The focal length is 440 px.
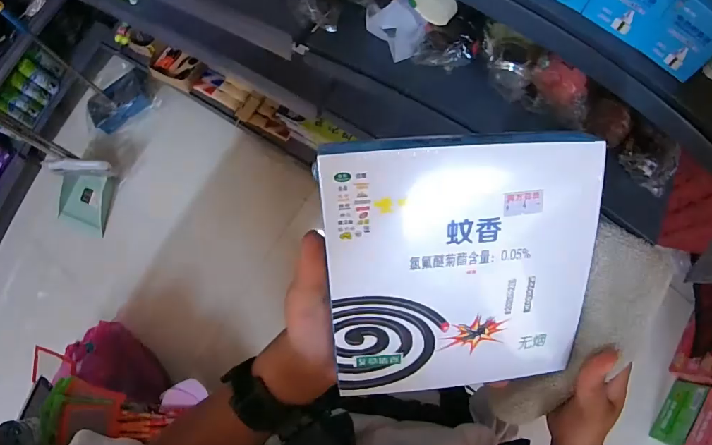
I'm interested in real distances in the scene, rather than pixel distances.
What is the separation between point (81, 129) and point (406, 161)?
1893 millimetres

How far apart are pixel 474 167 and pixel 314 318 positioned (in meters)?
0.120

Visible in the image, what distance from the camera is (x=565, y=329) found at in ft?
0.770

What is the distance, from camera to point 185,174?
1585mm

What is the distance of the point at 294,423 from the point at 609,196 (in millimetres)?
575

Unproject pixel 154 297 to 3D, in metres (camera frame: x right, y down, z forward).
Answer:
(-0.861, 0.326, 1.711)

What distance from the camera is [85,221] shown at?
1561 millimetres

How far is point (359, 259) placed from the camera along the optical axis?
21.3 centimetres

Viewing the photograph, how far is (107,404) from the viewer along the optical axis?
2.661ft

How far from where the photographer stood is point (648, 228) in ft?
2.131

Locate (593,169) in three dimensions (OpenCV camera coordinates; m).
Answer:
(0.122, -0.027, 0.198)

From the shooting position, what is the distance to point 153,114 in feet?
4.930

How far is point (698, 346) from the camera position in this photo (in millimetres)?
1402

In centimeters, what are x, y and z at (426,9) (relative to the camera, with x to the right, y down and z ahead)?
(11.5, -32.6, 60.9)

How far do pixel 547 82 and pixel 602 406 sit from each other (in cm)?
45.6

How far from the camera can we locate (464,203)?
0.204 metres
